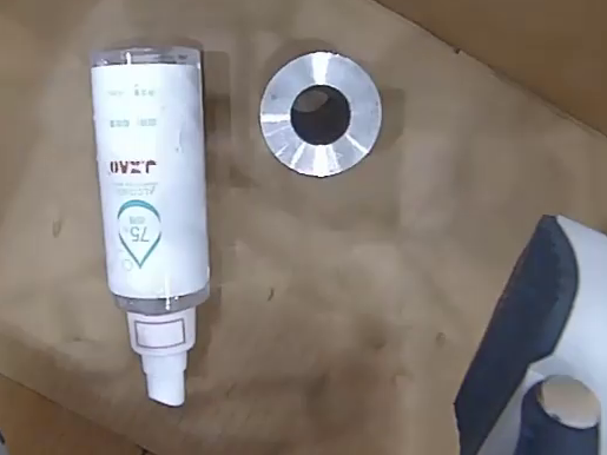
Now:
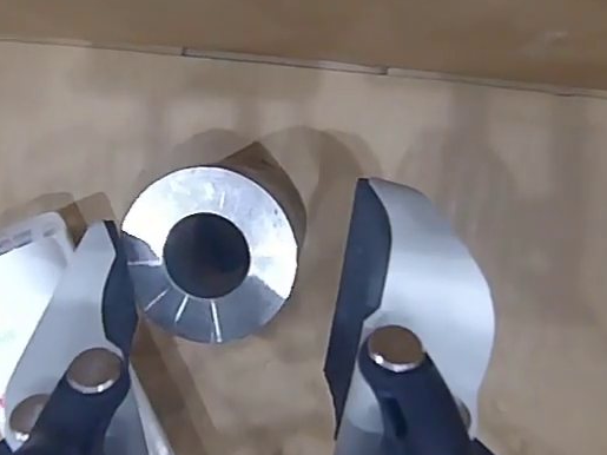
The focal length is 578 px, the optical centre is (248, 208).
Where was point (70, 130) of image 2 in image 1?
out of view
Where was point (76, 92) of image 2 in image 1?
out of view
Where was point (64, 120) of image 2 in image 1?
out of view
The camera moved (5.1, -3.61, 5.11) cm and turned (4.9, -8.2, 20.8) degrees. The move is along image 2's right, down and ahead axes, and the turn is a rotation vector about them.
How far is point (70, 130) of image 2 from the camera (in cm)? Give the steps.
Same point in image 1: out of view, so can't triangulate
Estimated depth ≈ 17.9 cm
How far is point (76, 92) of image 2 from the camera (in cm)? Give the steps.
Same point in image 1: out of view, so can't triangulate
Estimated depth ≈ 17.7 cm
